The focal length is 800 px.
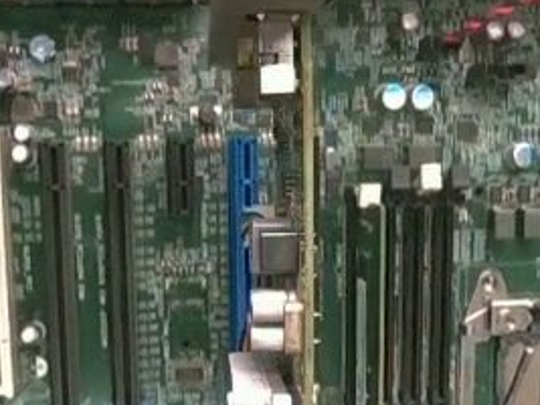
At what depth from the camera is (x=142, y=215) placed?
0.264 metres

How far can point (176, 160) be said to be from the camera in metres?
0.254

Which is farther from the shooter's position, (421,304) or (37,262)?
(421,304)

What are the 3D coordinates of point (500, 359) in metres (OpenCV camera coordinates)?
(0.082, 0.056, 0.287)

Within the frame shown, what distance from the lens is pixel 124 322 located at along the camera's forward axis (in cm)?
25.6

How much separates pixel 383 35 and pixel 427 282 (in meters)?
0.085

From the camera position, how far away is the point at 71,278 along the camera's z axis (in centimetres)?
25.7

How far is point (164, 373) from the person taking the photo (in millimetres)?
268

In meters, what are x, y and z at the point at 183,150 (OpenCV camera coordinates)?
(-0.028, -0.016, 0.255)

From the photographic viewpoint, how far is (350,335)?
277 mm

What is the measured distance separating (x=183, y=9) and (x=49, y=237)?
8.6cm

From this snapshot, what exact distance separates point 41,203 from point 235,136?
0.066 metres

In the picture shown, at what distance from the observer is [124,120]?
0.854 feet

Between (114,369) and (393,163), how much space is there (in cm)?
11.7

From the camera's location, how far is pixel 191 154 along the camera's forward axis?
256 mm

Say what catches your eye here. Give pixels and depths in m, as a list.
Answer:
- motherboard (162,59): 0.260 m
